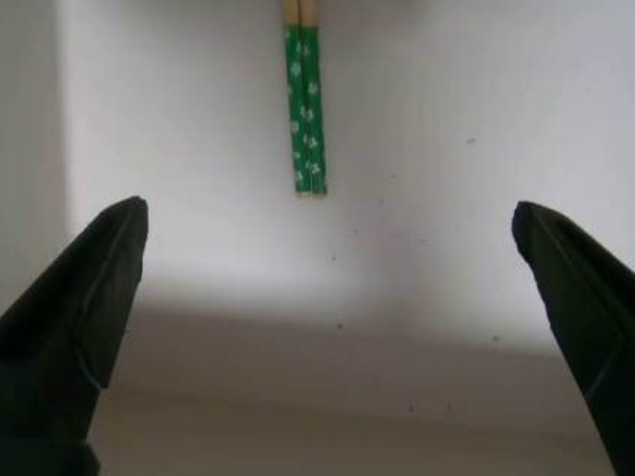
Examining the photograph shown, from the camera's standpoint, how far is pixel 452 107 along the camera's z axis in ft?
0.715

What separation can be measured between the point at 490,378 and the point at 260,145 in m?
0.179

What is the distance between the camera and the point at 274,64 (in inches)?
8.27

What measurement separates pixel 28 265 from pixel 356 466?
18.6cm

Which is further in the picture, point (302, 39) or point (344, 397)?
point (344, 397)

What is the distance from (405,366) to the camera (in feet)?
0.889

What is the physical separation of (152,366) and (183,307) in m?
0.043

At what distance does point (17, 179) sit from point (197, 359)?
13.4 centimetres

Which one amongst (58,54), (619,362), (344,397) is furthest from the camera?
(344,397)

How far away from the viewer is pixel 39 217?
204 millimetres

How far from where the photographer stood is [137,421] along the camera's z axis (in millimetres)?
255

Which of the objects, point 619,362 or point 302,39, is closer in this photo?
point 619,362

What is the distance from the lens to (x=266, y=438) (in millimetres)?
262

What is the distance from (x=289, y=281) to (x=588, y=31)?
0.576 feet

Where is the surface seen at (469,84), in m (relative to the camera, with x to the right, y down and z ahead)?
(0.066, -0.068, 0.214)

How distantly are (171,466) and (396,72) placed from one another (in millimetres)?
213

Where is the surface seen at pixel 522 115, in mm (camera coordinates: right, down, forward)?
(92, -55, 220)

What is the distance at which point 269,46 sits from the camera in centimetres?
20.7

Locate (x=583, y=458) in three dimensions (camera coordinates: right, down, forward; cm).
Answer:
(14.9, 12.4, 28.0)

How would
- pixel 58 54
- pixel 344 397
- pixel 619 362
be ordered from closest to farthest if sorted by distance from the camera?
pixel 619 362 < pixel 58 54 < pixel 344 397

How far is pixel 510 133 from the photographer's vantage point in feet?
0.730

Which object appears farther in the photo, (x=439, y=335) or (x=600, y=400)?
(x=439, y=335)

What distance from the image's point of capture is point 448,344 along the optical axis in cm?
26.6
